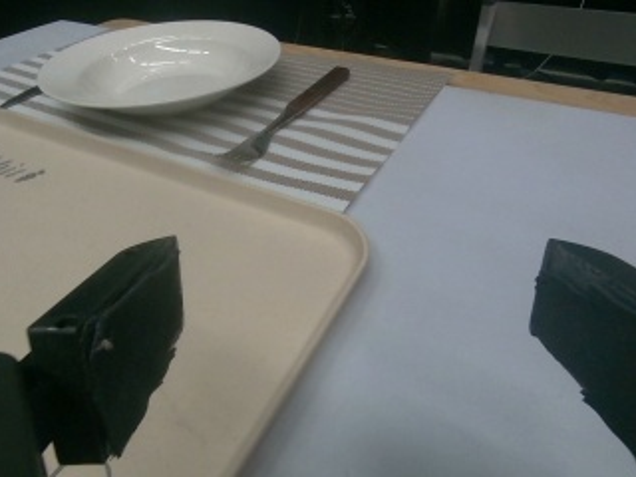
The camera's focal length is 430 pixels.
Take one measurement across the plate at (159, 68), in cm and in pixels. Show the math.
Physical span ≈ 20.4 cm
Edge pixels: (38, 78), (278, 59)
Apparent span = sqrt((278 - 38)^2 + (78 - 59)^2) = 241 px
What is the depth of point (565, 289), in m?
0.084
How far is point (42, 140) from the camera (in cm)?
34.7
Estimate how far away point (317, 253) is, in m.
0.241
